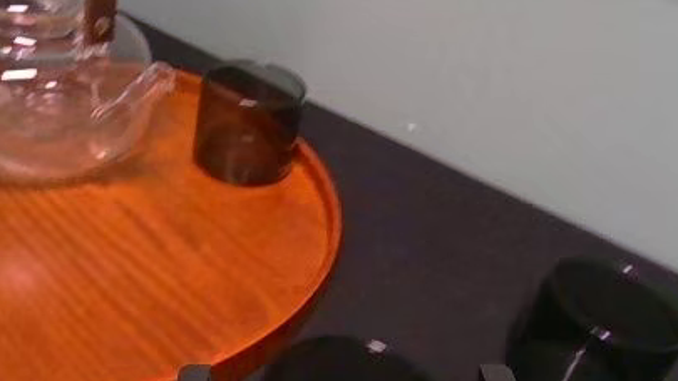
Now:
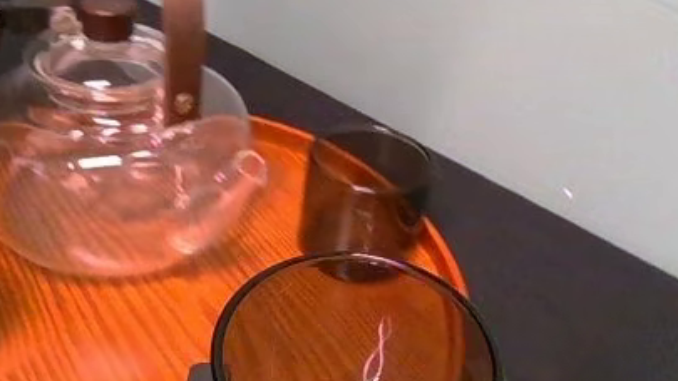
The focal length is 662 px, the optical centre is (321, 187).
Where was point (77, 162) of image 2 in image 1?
[3, 76]
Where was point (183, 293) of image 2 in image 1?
[97, 196]
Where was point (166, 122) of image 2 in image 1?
[84, 43]
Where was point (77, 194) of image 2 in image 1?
[2, 106]
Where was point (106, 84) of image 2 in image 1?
[27, 9]
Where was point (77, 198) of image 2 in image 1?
[2, 109]
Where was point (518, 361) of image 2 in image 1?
[375, 240]
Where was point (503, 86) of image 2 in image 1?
[358, 38]
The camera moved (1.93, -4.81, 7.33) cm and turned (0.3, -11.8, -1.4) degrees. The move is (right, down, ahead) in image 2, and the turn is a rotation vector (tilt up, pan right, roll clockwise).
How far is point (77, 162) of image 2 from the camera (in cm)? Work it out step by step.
Match in image 1: (3, 76)
Lens distortion: small
Corrected for the turn = (3, 76) rotated by (-0.3, 11.8, 1.4) degrees = (160, 82)
Disparity in x = 160 - 77 = 83 px
Pixels from centre = 160 - 321 = -161 px
Depth = (focal length * move right - pixels from centre * move ahead) / disparity = (662 * 1.93 - (-161) * 7.33) / 83 = (1277.66 - (-1180.13)) / 83 = 2457.79 / 83 = 29.6 cm
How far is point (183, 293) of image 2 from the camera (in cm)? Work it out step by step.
Match in image 1: (97, 196)
Lens distortion: small
Corrected for the turn = (97, 196) rotated by (-0.3, 11.8, 1.4) degrees = (241, 195)
Disparity in y = 195 - 293 = -98 px
Pixels from centre = 195 - 187 = 8 px
Depth = (focal length * move down - pixels from centre * move ahead) / disparity = (662 * (-4.81) - 8 * 7.33) / (-98) = (-3184.22 - 58.64) / (-98) = -3242.86 / (-98) = 33.1 cm
